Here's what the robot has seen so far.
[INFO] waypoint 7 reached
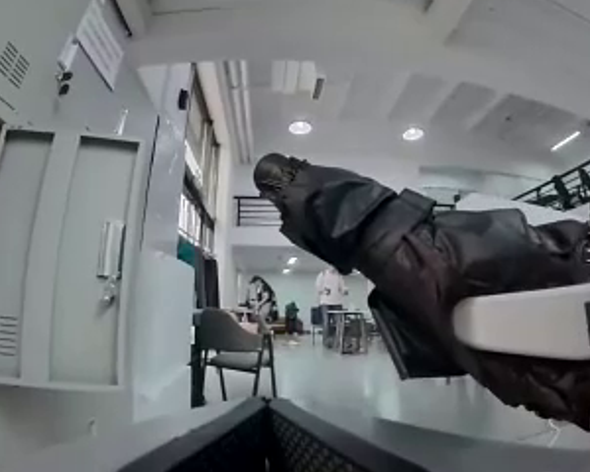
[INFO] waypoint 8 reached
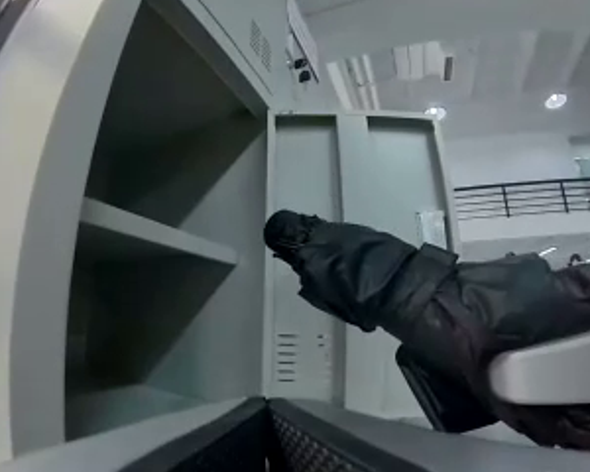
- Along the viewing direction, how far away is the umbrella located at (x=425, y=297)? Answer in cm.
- ~16.2 cm
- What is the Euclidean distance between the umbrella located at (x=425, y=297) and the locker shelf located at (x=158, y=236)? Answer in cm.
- ~24.4 cm
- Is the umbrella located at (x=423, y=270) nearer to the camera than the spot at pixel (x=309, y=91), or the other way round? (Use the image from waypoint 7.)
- the umbrella located at (x=423, y=270)
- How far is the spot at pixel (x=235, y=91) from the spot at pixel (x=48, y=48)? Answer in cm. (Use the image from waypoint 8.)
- ~25.0 cm
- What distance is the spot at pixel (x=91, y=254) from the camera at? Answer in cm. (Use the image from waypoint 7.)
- ~39.9 cm
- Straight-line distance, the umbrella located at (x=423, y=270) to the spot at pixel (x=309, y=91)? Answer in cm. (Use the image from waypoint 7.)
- ~572.7 cm
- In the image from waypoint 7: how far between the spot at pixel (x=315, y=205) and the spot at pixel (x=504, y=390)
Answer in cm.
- ~15.5 cm
